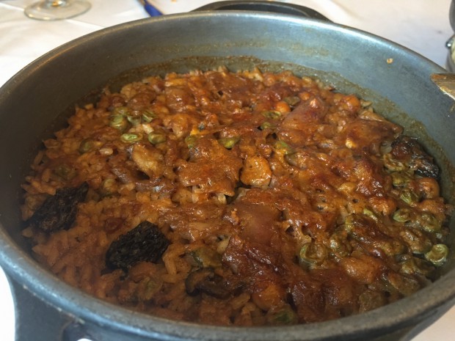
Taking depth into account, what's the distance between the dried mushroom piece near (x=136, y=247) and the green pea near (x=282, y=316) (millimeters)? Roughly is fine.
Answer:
72 mm
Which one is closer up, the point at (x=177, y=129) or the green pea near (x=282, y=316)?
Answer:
the green pea near (x=282, y=316)
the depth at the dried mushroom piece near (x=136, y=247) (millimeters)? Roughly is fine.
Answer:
293 mm
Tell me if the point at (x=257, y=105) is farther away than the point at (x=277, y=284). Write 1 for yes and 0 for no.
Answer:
1
